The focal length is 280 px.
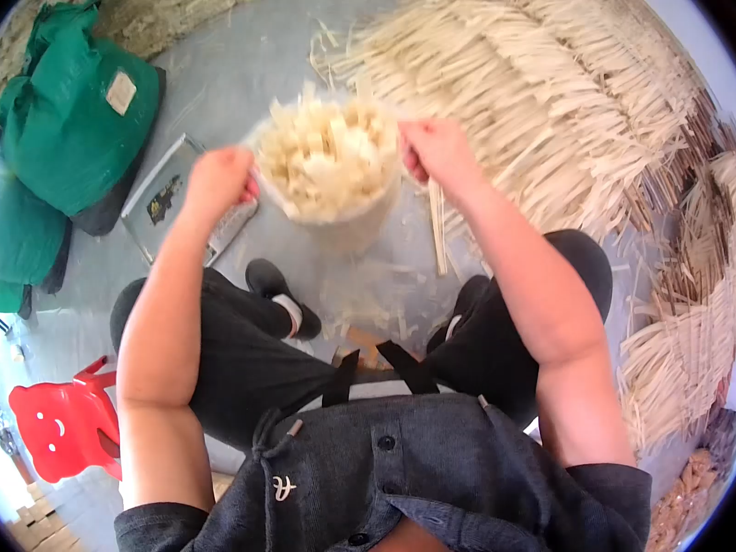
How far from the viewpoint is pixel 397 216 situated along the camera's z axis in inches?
28.45

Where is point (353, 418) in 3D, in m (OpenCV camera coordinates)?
(-0.011, 0.122, 0.220)

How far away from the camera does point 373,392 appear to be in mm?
329

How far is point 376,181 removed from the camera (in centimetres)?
32.4

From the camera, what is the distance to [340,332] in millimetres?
704

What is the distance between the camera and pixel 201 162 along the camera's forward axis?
24.5cm

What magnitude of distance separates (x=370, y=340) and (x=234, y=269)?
41.2 cm

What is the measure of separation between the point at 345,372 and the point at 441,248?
0.460 m

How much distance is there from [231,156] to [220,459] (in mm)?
357

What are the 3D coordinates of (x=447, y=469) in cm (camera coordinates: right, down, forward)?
(6.0, 14.2, 16.6)

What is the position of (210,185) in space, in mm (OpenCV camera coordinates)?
(-157, -91, 241)

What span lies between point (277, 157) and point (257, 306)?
27.7cm

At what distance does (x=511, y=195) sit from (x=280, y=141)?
0.633 metres

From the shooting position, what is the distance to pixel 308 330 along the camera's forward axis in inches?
25.72

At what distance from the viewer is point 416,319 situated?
0.715 meters

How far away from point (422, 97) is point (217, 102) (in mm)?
680

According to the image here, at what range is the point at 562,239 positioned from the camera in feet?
1.026

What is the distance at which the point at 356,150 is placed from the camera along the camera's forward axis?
301 millimetres
